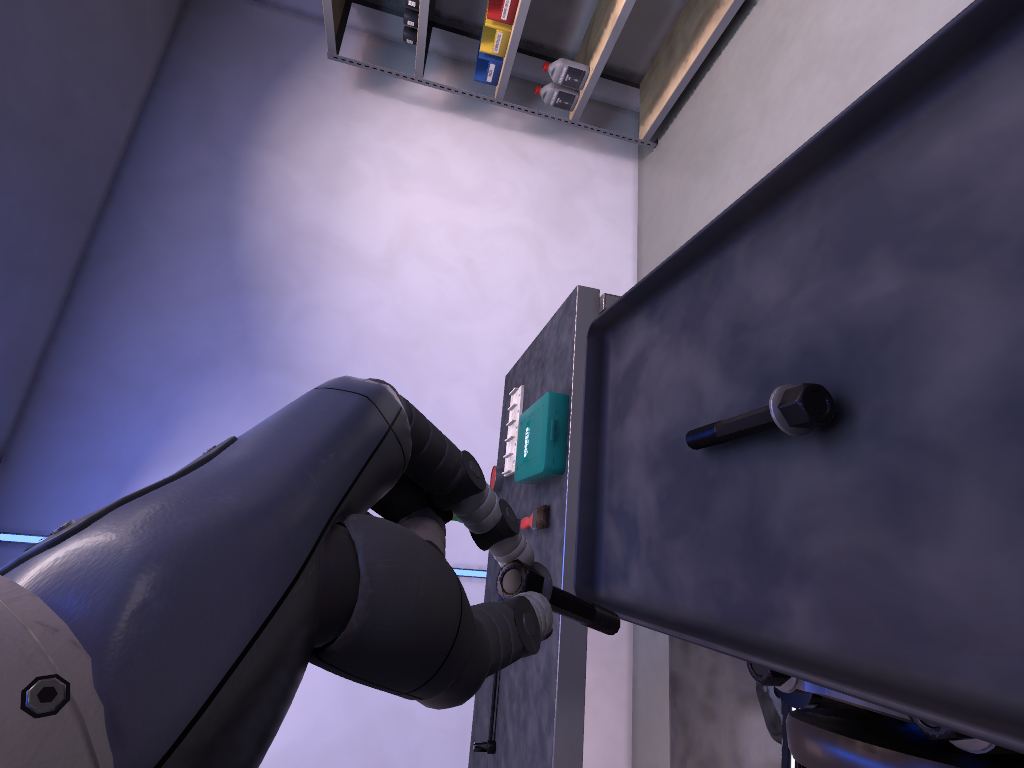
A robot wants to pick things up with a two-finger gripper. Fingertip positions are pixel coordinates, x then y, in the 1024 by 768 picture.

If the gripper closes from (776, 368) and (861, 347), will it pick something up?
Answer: No

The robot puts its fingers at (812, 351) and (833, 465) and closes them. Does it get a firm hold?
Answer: Yes

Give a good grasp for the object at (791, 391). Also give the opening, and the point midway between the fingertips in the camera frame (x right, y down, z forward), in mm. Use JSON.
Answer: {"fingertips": [[764, 410], [884, 399]], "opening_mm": 50, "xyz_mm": [111, 8, 182]}

